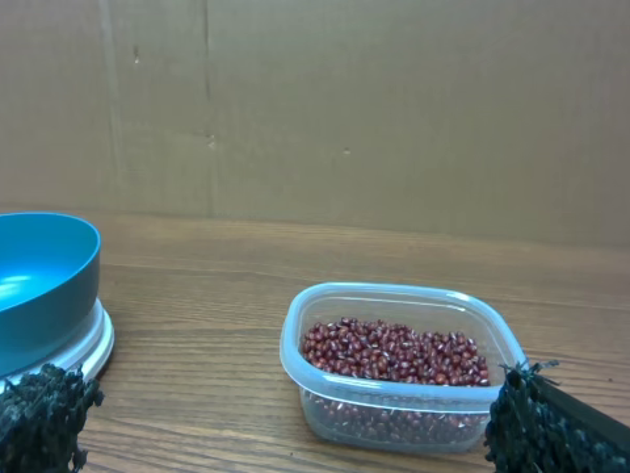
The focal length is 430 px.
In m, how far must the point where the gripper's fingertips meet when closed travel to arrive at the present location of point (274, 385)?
0.26

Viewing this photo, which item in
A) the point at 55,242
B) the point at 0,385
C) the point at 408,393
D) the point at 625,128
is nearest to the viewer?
the point at 408,393

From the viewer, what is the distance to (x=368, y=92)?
1.829 ft

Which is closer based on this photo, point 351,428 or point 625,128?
point 351,428

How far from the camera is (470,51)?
0.53 m

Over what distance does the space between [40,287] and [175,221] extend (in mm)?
267

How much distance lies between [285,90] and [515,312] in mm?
384

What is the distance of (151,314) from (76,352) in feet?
0.36

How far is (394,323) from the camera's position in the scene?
35.2 cm

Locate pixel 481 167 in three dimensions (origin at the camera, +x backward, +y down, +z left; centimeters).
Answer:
(-59.0, -9.4, -22.5)

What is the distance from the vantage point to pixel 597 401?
34.8cm

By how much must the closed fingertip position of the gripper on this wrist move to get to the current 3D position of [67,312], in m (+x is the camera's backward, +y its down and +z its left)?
(-0.195, 0.019, 0.169)

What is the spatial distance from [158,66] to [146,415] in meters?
0.45

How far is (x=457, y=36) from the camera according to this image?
20.63 inches

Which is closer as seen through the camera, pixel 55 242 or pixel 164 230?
pixel 55 242

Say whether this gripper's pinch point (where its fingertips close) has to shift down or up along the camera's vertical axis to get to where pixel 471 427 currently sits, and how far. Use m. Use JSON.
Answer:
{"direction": "down", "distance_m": 0.084}

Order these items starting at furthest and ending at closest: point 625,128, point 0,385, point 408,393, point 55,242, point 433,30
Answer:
1. point 625,128
2. point 433,30
3. point 55,242
4. point 0,385
5. point 408,393

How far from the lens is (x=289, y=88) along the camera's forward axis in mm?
560

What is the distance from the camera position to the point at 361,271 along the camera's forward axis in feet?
1.70

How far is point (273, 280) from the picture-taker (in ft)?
1.60

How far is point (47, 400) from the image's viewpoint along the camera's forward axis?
3.08 inches

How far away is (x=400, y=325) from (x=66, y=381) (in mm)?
296

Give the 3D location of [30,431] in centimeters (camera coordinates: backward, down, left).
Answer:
(-7.3, 3.5, 5.1)

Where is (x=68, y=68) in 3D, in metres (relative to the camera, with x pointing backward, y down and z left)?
(-0.563, -0.230, 0.338)

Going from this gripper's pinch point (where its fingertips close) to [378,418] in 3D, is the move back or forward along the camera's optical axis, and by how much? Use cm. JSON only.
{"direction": "forward", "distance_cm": 17.3}
